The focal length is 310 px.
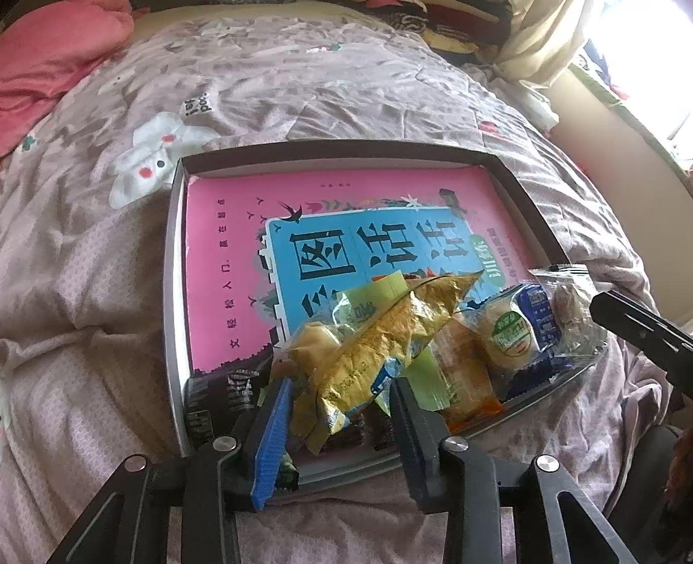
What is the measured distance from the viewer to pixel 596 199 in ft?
1.225

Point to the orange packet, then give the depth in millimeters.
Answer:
(466, 378), 155 millimeters

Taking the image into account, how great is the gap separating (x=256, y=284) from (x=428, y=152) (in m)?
0.199

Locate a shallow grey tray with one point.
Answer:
[176,283]

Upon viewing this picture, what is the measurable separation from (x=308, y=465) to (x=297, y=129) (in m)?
0.306

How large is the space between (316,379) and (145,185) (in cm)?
21.4

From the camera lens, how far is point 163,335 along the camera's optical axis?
131mm

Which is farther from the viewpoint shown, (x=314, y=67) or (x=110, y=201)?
(x=314, y=67)

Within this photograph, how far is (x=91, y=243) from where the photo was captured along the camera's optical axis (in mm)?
153

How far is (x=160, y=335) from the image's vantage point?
147 mm

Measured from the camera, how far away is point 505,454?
0.167m

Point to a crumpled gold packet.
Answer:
[391,332]

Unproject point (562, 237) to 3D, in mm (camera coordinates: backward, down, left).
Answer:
(-265, -51, -226)

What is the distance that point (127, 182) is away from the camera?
199 millimetres

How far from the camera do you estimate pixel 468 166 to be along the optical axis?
0.941 ft

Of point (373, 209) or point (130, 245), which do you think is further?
point (373, 209)

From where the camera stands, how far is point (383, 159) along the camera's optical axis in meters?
0.261

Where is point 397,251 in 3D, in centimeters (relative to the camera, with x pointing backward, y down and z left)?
(-22.2, -2.2, -3.7)

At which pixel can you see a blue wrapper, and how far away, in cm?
(516, 332), 15.1 cm

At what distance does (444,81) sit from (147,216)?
601 mm

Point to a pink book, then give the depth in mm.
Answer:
(230, 243), 198 mm

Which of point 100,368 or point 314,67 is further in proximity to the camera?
point 314,67
